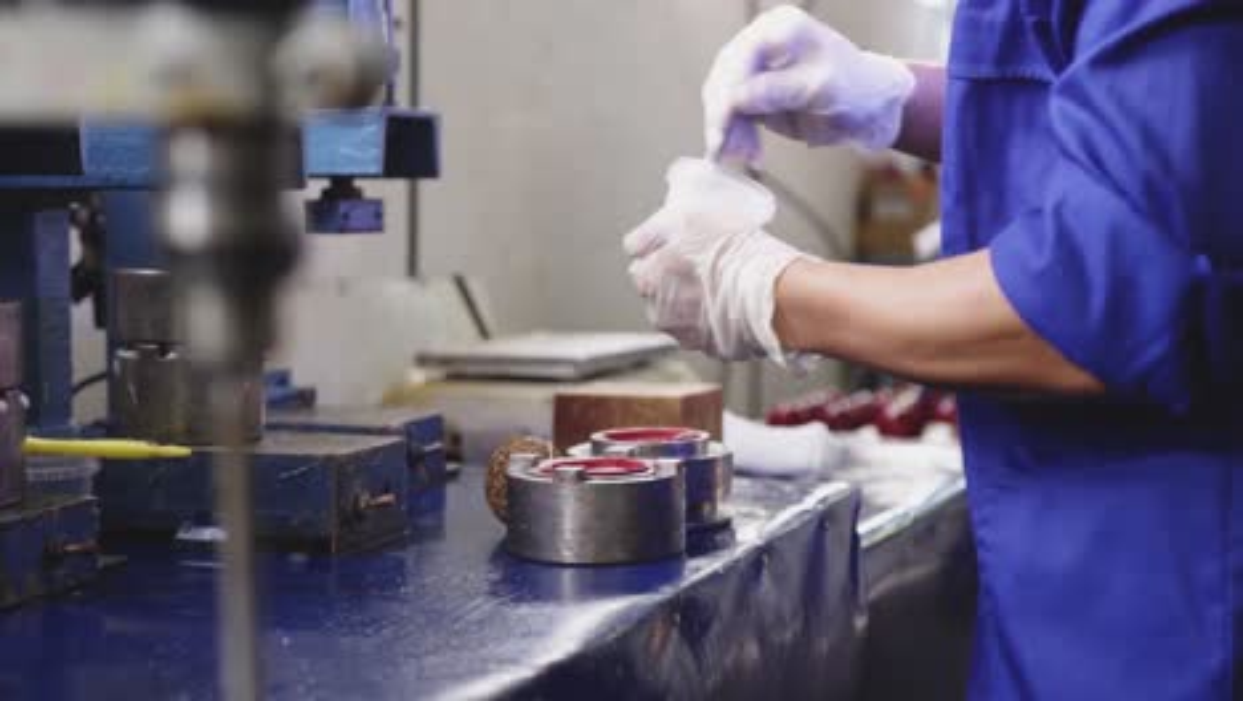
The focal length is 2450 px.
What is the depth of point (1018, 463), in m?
1.49
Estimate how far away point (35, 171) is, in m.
1.52
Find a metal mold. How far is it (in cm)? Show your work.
Position in the image: (596, 511)
Endpoints: (508, 511), (683, 511)
Span in the image = 683 - 508 = 175 px
Actual span ≈ 10.9 cm
Depth = focal length · actual span / span in the image = 2450 · 10.9 / 175 = 152.6 cm
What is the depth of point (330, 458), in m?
1.56
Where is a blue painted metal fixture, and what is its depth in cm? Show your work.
Position in the image: (282, 489)
Endpoints: (99, 495), (407, 489)
Span in the image = √((407 - 99)² + (495 - 489)²) = 308 px
Actual span ≈ 20.0 cm
Depth = focal length · actual span / span in the image = 2450 · 20.0 / 308 = 159.1 cm
